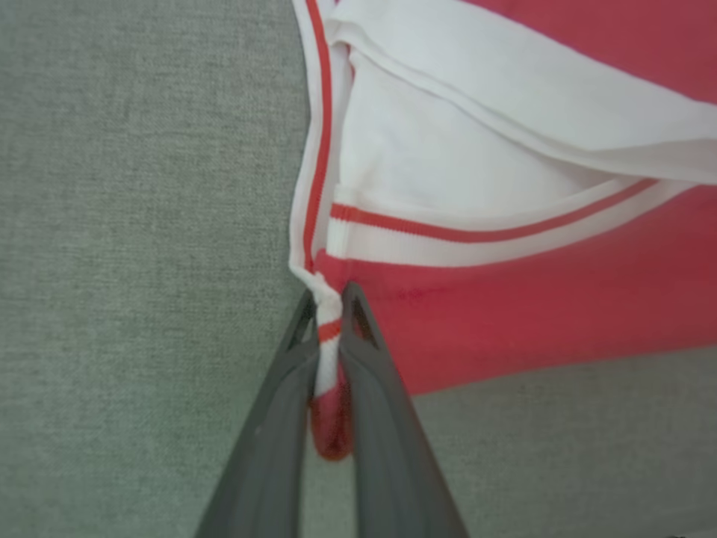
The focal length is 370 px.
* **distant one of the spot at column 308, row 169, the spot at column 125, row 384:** the spot at column 308, row 169
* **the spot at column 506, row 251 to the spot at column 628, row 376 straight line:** 6 cm
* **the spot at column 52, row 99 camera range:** 10 cm
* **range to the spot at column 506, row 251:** 12 cm
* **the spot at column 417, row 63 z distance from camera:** 13 cm
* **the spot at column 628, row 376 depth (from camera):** 13 cm
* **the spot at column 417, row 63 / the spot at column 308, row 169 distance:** 5 cm
